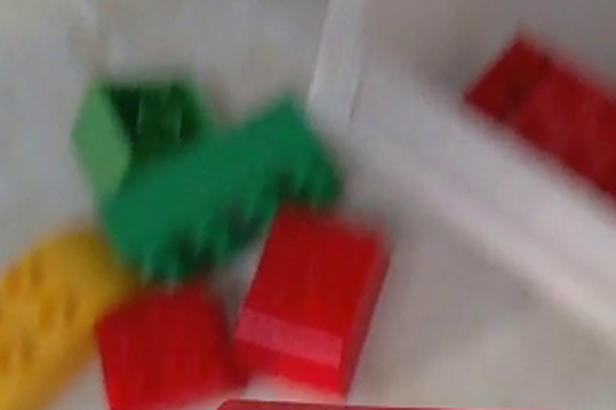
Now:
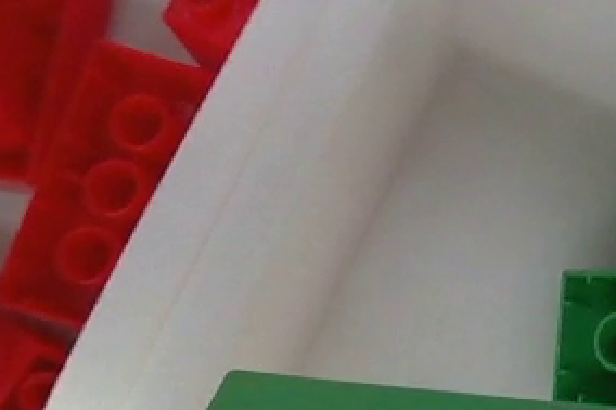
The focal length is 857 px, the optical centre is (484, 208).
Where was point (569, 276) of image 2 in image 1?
out of view
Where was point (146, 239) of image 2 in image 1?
out of view
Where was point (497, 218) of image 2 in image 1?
out of view
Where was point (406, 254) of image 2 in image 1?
out of view
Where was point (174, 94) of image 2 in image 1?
out of view
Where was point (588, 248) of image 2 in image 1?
out of view
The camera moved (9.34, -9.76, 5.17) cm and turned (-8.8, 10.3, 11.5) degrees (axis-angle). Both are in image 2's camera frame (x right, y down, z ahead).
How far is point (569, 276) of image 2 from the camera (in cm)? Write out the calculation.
Match in image 1: out of view, so can't triangulate
Estimated depth ≈ 20.1 cm
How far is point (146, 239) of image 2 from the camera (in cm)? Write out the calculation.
Match in image 1: out of view, so can't triangulate
Estimated depth ≈ 13.5 cm
